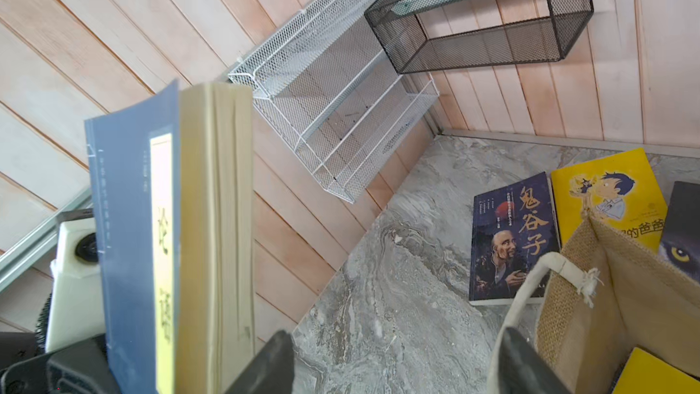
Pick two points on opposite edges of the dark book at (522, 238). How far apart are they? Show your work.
Real span: about 14.9 cm
Endpoints: (471, 238), (557, 238)
Span in pixels = 557 - 471 = 86 px
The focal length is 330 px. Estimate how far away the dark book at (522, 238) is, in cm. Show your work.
Distance = focal length * real span / span in pixels = 330 * 14.9 / 86 = 57.2 cm
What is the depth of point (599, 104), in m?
0.61
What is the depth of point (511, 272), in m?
0.53
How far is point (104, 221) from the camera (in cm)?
16.6
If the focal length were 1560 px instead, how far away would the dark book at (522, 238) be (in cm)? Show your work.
Distance = focal length * real span / span in pixels = 1560 * 14.9 / 86 = 270.3 cm
